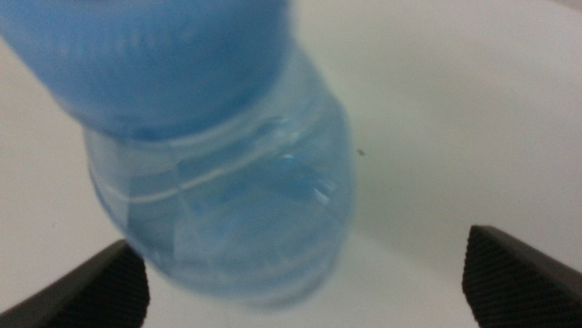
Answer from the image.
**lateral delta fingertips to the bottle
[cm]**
Left 6.7cm

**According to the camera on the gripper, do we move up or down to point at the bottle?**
Up

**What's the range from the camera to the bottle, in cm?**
23.2cm

